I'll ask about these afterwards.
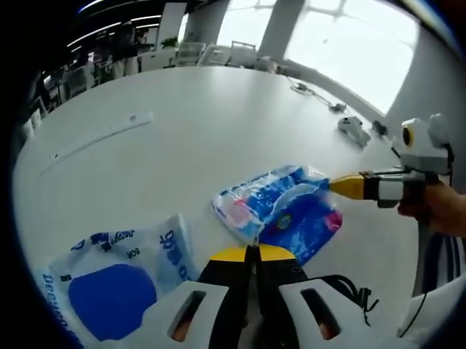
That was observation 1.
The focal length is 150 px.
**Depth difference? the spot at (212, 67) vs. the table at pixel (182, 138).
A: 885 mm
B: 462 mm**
B

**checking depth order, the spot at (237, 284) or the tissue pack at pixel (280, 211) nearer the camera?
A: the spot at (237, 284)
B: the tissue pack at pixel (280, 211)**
A

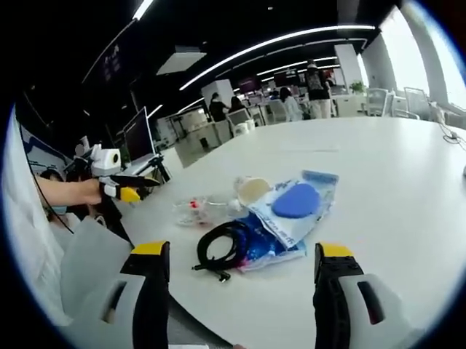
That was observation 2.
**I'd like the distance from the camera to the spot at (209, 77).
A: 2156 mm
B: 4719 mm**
B

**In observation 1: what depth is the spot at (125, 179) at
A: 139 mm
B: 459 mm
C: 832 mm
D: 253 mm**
A

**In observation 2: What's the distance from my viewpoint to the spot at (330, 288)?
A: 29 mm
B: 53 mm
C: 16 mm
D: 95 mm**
B

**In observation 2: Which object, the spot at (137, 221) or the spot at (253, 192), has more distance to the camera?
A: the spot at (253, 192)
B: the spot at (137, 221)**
B

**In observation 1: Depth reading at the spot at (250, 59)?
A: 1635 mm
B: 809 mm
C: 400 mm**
A

